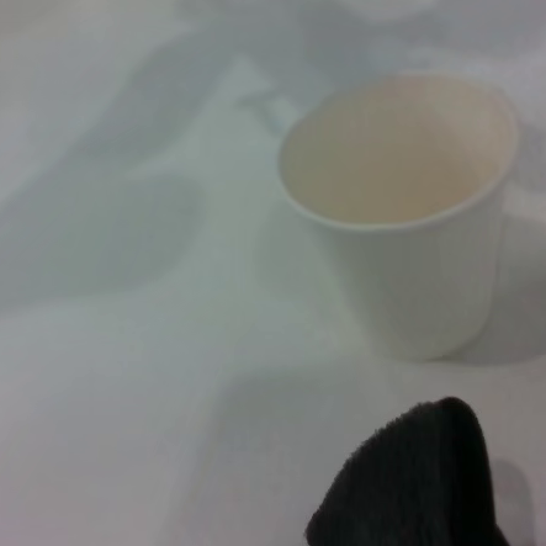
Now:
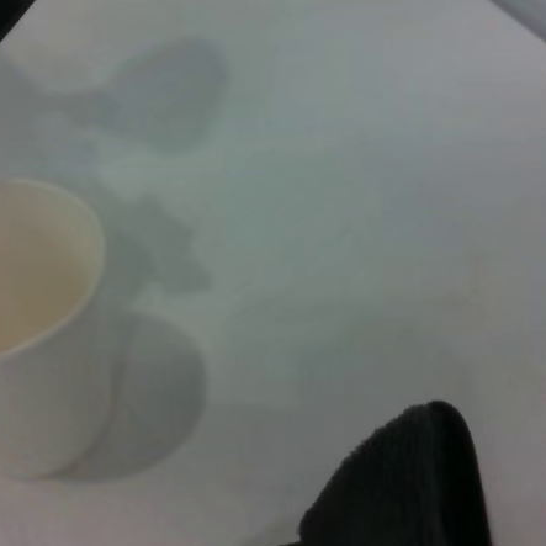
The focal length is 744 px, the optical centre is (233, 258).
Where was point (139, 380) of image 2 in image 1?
[515, 275]
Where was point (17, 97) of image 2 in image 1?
[349, 28]
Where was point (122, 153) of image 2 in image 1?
[463, 66]
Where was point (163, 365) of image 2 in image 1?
[539, 261]
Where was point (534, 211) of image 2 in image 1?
out of view
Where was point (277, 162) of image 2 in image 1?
out of view
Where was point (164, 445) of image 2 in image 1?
out of view
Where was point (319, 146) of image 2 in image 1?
out of view
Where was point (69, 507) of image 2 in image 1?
[461, 387]
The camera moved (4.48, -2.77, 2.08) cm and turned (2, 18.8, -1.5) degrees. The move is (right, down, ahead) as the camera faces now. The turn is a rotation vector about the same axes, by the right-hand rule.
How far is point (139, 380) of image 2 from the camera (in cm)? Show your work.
Same point in image 1: (515, 275)
Lens distortion: small
Corrected for the turn = (515, 275) rotated by (-2, -18.8, 1.5) degrees = (258, 303)
Shift in x = 258 - 139 = 119 px
Pixels from centre = 258 - 233 = 25 px
Depth = (focal length * move right - pixels from centre * move ahead) / shift = (744 * 4.48 - 25 * 2.08) / 119 = (3333.12 - 52) / 119 = 3281.12 / 119 = 27.6 cm
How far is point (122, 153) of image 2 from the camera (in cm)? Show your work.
Same point in image 1: (463, 66)
Lens distortion: small
Corrected for the turn = (463, 66) rotated by (-2, -18.8, 1.5) degrees = (215, 104)
Shift in x = 215 - 122 = 93 px
Pixels from centre = 215 - 233 = -18 px
Depth = (focal length * move right - pixels from centre * move ahead) / shift = (744 * 4.48 - (-18) * 2.08) / 93 = (3333.12 - (-37.44)) / 93 = 3370.56 / 93 = 36.2 cm
